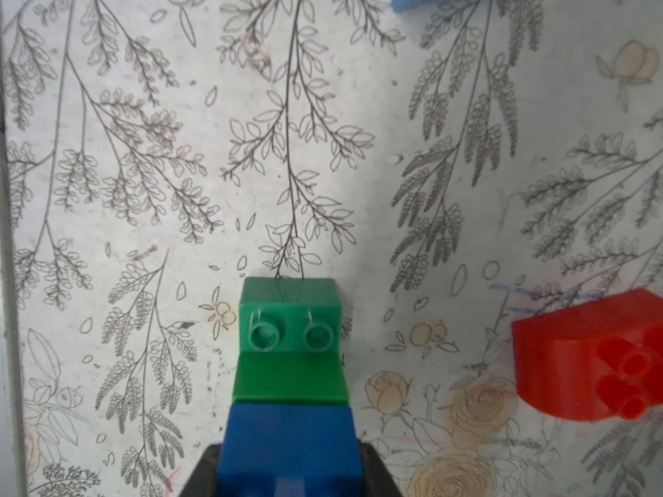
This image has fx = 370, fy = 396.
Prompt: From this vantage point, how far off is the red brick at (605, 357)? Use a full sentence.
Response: The red brick at (605, 357) is at a depth of 130 millimeters.

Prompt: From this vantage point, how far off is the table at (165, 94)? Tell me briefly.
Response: The table at (165, 94) is at a depth of 106 millimeters.

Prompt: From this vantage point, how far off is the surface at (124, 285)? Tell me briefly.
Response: The surface at (124, 285) is at a depth of 121 millimeters.

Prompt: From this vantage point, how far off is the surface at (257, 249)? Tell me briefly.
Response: The surface at (257, 249) is at a depth of 124 millimeters.

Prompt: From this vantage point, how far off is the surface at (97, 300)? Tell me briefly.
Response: The surface at (97, 300) is at a depth of 121 millimeters.

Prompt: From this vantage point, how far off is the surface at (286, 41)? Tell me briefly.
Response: The surface at (286, 41) is at a depth of 107 millimeters.

